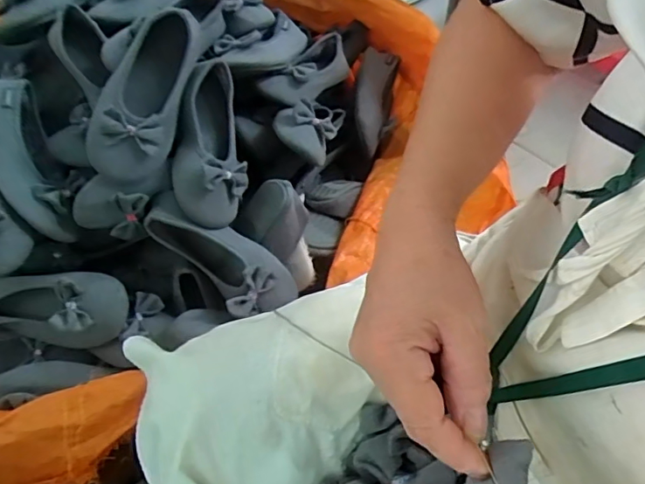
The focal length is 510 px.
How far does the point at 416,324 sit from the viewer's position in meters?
0.254

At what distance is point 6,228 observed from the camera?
2.165ft

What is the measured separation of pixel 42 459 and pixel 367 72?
791 mm

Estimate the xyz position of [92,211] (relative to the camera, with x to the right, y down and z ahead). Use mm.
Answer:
(-302, -39, 674)

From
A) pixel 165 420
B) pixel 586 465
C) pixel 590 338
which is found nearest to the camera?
pixel 590 338

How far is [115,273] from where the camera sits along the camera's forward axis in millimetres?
772

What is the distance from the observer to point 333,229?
0.810 metres

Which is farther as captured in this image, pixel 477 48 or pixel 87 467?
pixel 87 467

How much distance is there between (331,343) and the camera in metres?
0.393

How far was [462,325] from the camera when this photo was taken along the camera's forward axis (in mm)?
258

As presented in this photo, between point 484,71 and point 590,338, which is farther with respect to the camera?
point 484,71

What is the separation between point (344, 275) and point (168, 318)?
0.252m

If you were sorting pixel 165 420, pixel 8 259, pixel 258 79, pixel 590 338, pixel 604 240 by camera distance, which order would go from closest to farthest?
pixel 604 240 → pixel 590 338 → pixel 165 420 → pixel 8 259 → pixel 258 79

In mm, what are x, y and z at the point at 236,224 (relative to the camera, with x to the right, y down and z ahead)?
(-119, -25, 712)

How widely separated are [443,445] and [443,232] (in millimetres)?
108

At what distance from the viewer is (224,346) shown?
15.94 inches

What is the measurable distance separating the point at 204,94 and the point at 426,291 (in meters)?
0.564

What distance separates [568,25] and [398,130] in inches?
25.81

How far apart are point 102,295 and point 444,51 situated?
54.5cm

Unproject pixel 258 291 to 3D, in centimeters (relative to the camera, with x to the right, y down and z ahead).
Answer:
(-8.3, 6.4, 66.4)

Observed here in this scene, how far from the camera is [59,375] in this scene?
0.676 metres

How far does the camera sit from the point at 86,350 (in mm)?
707

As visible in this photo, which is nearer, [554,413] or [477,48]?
[554,413]
